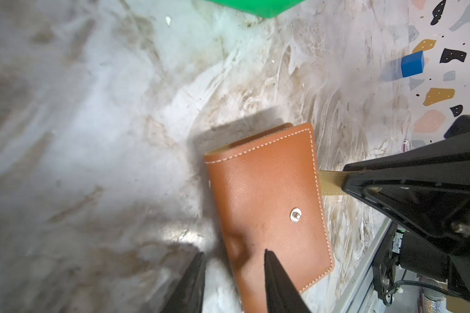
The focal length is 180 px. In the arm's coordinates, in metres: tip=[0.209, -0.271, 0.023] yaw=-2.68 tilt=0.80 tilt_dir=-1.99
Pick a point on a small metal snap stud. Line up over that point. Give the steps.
Small metal snap stud: at (296, 212)
Where the gripper would land: (227, 261)
Error right in the image ≈ 0.045 m
Error up in the image ≈ 0.021 m
Image right, in the arm's axes = (cos(yaw), sin(yaw)) = (cos(-2.68), sin(-2.68)) = (-0.895, -0.445)
Image up, in the arm's axes = (-sin(yaw), cos(yaw)) = (0.445, -0.895)
Move = error right * image right + error up * image up = 0.045 * (-0.895, -0.445) + 0.021 * (0.445, -0.895) = (-0.031, -0.039) m
Goal = tip + move = (0.209, -0.271) + (-0.031, -0.039) = (0.178, -0.310) m
Length of the move = sqrt((-0.031)^2 + (-0.039)^2) = 0.050 m
Lined up before moving (within 0.02 m)? 0.050 >= 0.02, so no
